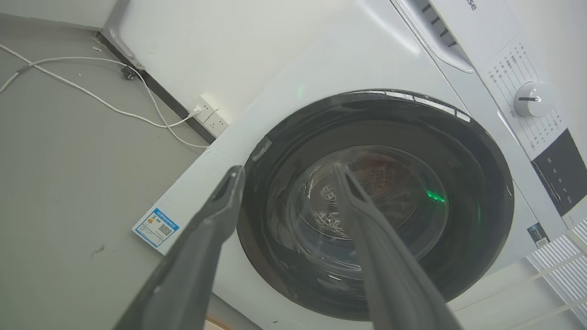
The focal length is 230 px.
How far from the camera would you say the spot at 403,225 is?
484 mm
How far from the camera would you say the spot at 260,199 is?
449 mm
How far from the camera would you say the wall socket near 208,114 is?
1110 mm
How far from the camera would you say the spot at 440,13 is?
314 mm
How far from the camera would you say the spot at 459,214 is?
403 mm
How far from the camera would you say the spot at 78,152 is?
628 mm
